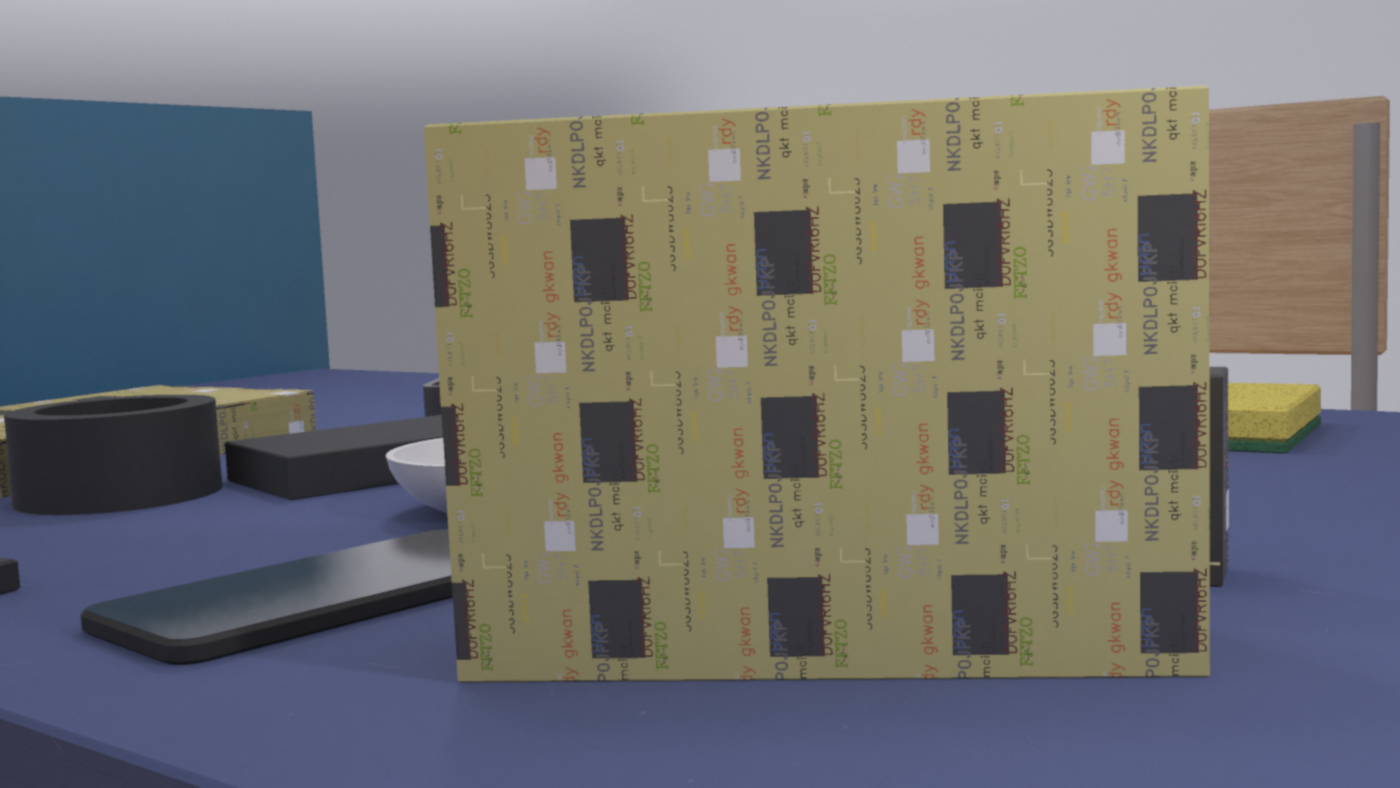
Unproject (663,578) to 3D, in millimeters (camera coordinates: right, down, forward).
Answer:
(-10, 52, 411)

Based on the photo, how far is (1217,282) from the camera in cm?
174.1

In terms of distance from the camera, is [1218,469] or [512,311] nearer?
[512,311]

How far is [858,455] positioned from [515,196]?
4.69 inches

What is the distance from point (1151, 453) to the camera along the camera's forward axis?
393mm

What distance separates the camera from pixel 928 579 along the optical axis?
403 millimetres

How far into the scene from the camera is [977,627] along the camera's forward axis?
404 millimetres

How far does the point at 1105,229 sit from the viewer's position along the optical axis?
387 mm

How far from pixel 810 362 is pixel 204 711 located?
0.195 m

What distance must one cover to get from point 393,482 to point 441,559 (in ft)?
0.756

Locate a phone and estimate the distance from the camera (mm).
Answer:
(277, 601), 494 mm

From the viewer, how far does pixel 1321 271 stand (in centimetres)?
167.3

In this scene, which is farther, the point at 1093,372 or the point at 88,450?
the point at 88,450

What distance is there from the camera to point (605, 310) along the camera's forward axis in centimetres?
40.4

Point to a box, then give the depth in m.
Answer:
(828, 390), 0.400 m

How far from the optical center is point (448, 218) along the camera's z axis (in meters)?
0.406

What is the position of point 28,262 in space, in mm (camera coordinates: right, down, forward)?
(-582, -114, 1260)

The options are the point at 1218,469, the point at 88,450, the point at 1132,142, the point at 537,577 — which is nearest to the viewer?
the point at 1132,142

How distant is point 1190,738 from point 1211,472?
156 mm
